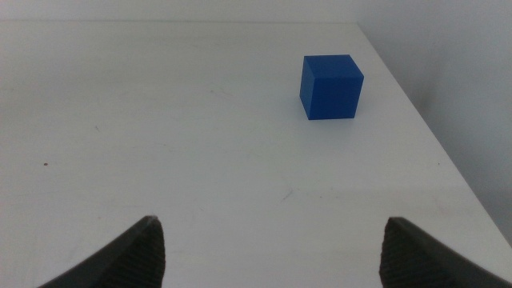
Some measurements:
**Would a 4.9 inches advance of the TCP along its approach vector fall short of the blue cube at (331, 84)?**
yes

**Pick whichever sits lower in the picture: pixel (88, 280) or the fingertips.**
Pixel (88, 280) is lower in the picture.

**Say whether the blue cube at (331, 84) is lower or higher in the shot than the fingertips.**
In the shot, the blue cube at (331, 84) appears higher than the fingertips.

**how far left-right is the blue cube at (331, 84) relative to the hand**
That's 0.068 meters to the right.

